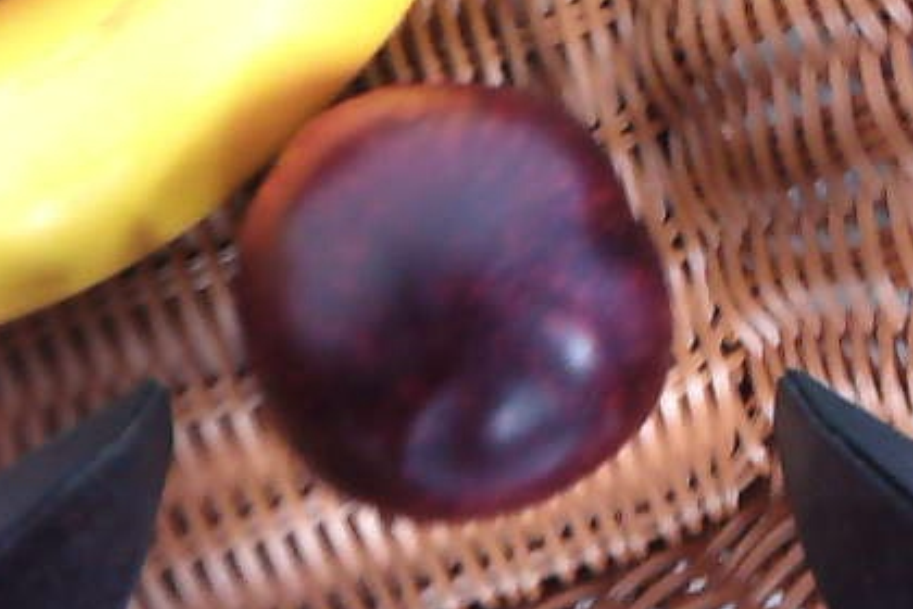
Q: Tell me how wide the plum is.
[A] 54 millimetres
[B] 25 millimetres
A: A
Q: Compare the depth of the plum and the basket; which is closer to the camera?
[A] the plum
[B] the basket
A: A
